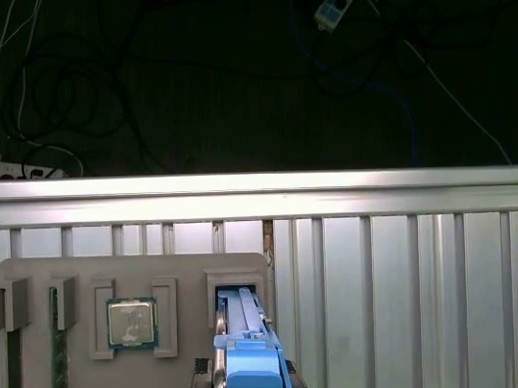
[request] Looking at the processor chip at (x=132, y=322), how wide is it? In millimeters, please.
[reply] approx. 36 millimeters
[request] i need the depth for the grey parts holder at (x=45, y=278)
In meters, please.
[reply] approx. 0.289 meters
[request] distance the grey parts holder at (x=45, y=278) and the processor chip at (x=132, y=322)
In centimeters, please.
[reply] approx. 7.6 centimeters
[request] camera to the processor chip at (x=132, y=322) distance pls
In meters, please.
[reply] approx. 0.280 meters
